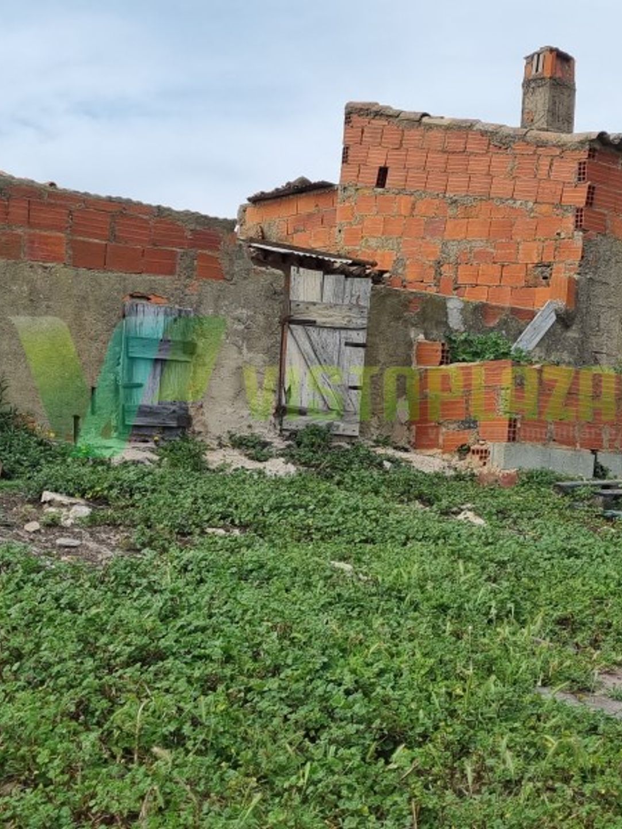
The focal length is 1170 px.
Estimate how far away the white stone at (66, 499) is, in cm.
821.9
